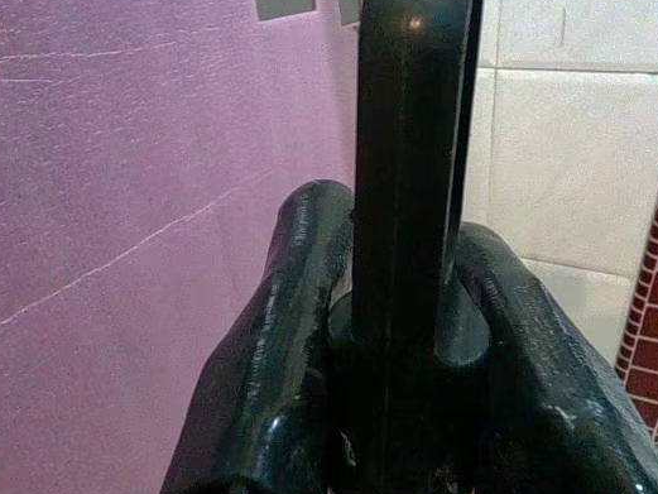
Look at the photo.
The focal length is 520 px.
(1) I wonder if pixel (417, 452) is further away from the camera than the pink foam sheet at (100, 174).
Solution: Nope
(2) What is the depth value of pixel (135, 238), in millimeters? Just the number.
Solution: 244
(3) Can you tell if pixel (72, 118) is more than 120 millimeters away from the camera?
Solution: Yep
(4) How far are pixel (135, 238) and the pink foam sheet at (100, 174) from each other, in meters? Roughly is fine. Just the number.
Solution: 0.03
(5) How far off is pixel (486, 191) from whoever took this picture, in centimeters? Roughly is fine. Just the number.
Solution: 62
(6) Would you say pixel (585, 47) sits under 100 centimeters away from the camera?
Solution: Yep
